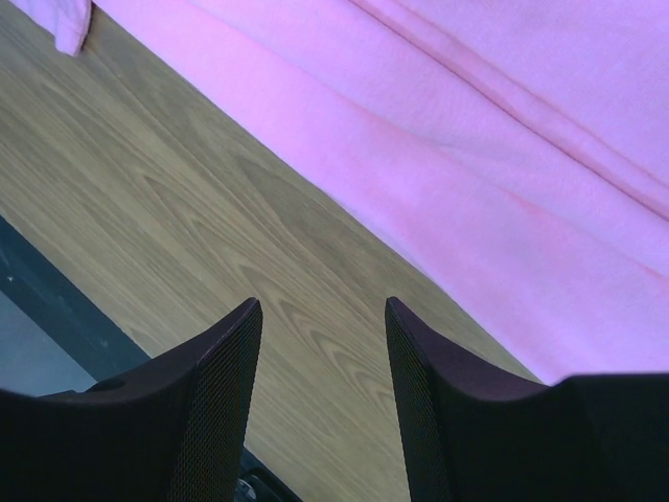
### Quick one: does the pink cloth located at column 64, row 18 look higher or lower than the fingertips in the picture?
higher

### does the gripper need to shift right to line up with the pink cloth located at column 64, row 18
nope

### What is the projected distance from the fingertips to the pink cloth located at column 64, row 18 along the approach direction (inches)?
approx. 7.0in

